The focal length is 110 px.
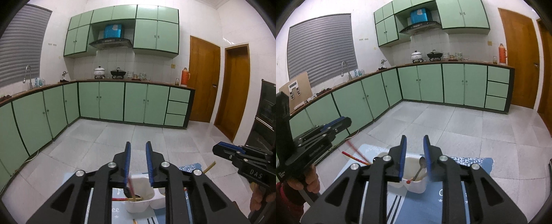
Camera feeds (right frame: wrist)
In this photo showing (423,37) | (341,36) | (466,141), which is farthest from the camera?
(423,37)

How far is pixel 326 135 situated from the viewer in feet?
0.331

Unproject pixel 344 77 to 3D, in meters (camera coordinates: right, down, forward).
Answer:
(-1.318, -0.675, 1.600)

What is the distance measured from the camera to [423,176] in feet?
0.707

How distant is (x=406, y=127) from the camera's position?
58.06 inches

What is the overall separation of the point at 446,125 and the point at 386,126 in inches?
34.46

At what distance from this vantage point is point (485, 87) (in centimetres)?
130.5

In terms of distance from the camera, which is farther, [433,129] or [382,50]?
[382,50]

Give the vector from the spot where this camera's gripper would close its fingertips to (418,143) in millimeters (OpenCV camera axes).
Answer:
(40, 318, 1037)

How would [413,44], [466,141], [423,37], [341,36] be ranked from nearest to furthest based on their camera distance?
[466,141]
[341,36]
[423,37]
[413,44]

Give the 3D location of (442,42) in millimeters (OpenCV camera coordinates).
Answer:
(565, -1430, 1756)

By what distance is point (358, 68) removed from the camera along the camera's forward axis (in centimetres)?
181.0

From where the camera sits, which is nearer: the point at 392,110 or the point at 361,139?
the point at 361,139

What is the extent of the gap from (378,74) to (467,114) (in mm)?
1607

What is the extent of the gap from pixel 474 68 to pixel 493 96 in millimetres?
531

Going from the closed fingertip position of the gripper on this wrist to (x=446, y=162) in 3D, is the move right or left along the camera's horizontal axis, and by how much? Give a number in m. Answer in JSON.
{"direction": "right", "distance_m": 0.025}

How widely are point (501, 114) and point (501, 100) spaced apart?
0.252 metres

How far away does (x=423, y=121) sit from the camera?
1.545 metres

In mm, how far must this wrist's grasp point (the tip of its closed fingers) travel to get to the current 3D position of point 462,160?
328

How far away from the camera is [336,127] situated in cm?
13.6

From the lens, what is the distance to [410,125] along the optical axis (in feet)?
4.908

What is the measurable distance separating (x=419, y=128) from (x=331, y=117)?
124.4 cm

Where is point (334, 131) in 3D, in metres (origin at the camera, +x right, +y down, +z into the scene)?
(-0.127, 0.030, 0.130)

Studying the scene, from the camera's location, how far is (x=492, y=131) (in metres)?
1.060

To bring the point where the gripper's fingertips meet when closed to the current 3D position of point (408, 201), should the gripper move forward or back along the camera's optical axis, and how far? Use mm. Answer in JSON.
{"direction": "forward", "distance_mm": 116}

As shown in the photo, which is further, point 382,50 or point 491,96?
point 382,50

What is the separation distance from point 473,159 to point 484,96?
55.95 inches
